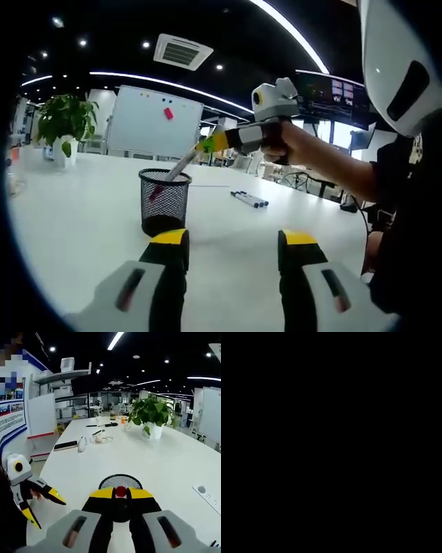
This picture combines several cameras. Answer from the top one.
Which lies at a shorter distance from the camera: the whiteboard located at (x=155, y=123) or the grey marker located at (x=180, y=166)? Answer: the grey marker
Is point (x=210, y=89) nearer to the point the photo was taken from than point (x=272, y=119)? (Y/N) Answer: N
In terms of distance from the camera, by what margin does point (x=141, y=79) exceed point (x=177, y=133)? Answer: 1.75 m
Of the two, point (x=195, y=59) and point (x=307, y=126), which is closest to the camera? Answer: point (x=195, y=59)
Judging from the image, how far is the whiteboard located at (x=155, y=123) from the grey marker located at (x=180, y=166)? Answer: 1.23 m
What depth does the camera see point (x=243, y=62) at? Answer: 2.53 m
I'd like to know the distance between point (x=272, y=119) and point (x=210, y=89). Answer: 4.57 m
